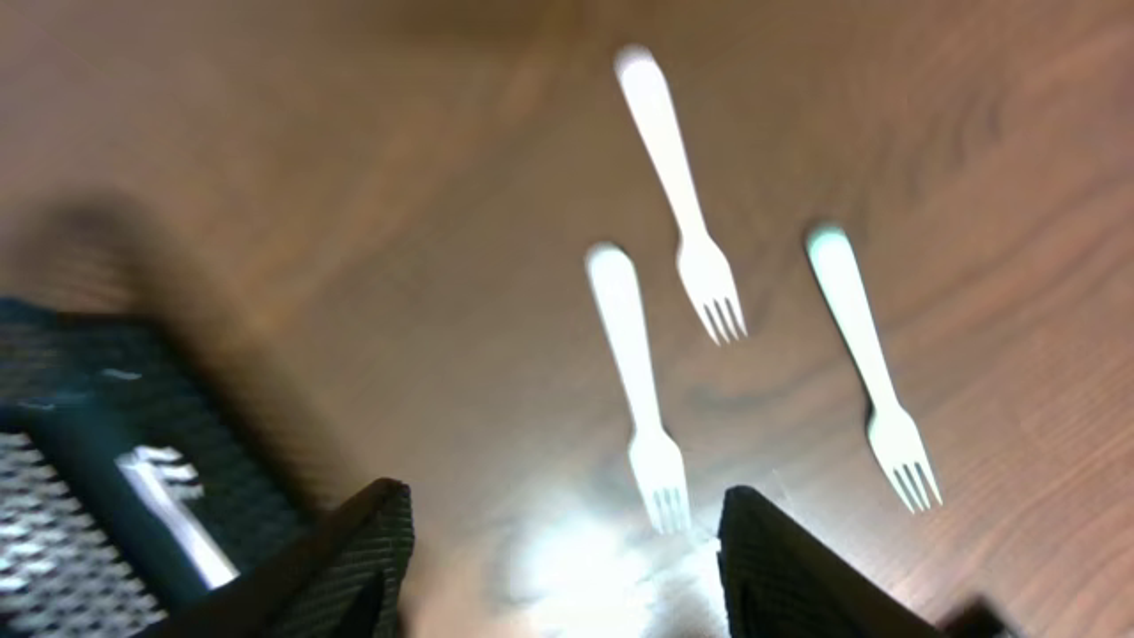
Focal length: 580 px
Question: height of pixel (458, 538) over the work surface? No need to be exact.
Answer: 0 mm

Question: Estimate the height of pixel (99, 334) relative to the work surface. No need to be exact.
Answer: 33 mm

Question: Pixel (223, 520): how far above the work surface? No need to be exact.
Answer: 17 mm

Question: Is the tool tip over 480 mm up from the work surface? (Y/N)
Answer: N

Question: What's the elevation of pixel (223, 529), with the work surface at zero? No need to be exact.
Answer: 17 mm

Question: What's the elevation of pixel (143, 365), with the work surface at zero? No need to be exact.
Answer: 19 mm

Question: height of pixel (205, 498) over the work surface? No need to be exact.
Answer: 17 mm

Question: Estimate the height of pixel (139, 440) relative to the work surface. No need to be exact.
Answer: 16 mm

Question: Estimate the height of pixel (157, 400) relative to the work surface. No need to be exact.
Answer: 20 mm

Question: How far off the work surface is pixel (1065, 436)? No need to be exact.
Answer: 0 mm

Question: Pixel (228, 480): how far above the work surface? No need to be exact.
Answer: 16 mm

